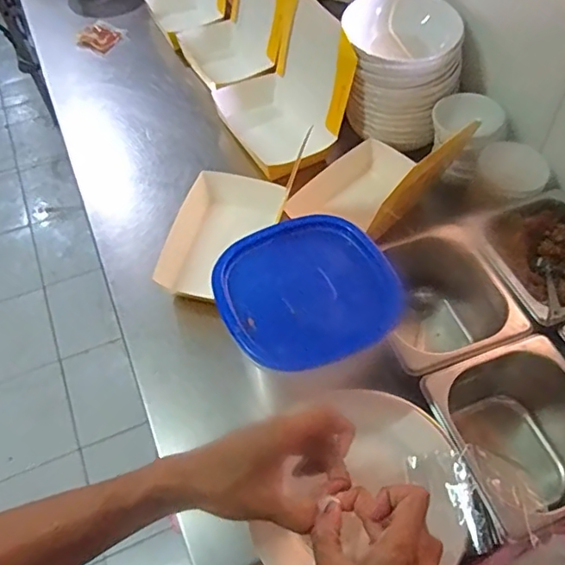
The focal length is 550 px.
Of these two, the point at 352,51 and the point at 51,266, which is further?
the point at 51,266

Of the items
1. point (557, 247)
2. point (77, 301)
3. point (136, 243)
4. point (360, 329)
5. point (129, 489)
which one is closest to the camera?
point (129, 489)

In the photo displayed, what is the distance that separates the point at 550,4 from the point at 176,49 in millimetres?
653

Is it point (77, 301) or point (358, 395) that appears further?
point (77, 301)

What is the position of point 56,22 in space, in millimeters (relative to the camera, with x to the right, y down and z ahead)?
(-479, -551, 1194)

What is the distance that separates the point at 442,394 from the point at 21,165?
6.354 ft

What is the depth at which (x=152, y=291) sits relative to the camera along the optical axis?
74.3cm

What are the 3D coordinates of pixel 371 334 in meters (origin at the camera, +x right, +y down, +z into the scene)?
(0.081, 0.047, 0.492)

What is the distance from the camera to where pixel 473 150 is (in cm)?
75.4

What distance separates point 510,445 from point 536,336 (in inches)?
5.46

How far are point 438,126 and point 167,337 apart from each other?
0.484 m

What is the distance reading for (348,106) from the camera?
81.4 cm

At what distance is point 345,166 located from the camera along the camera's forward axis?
81.4 centimetres

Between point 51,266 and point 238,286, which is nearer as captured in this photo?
point 238,286

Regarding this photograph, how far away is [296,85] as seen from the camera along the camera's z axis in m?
0.937

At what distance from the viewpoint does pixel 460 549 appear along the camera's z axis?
0.458m

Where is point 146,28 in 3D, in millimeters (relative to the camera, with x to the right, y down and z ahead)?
(-273, -510, 1122)

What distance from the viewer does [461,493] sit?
483 mm

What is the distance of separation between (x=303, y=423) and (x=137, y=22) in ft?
3.331

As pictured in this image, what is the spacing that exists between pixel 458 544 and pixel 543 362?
21.3 centimetres

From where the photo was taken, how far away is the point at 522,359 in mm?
565

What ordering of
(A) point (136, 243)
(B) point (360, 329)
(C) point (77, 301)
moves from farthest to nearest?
(C) point (77, 301)
(A) point (136, 243)
(B) point (360, 329)

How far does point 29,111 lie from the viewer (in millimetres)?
2262
